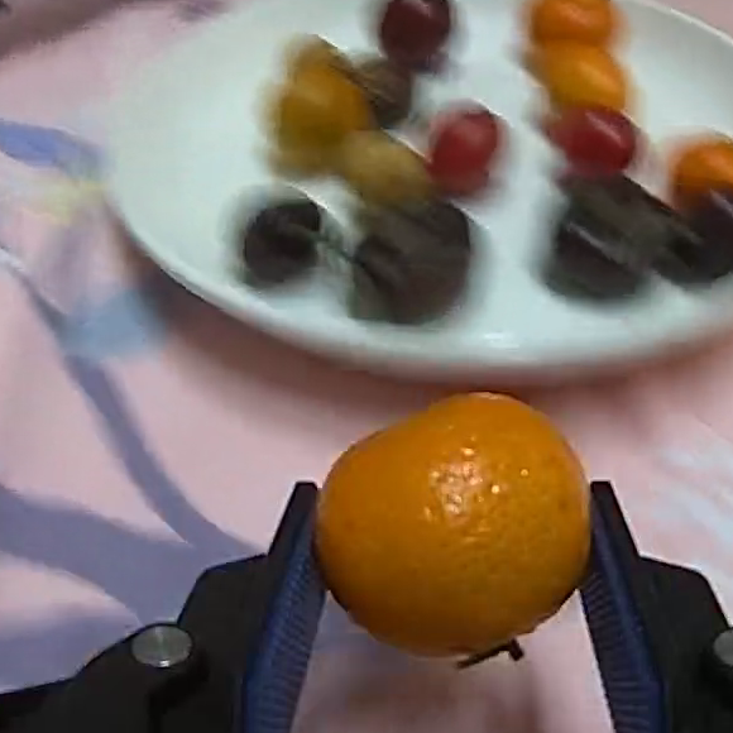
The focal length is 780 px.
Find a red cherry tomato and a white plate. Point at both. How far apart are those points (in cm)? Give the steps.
Red cherry tomato: at (599, 142), depth ≈ 25.8 cm
White plate: at (185, 176), depth ≈ 26.1 cm
Difference across the image ≈ 14.4 cm
Depth difference = 26.1 − 25.8 = 0.3 cm
Total distance = √(difference across the image² + depth difference²) = √(14.4² + 0.3²) = 14.4 cm
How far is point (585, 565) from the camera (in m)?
0.105
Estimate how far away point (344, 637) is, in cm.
16.3
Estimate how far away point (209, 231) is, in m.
0.244
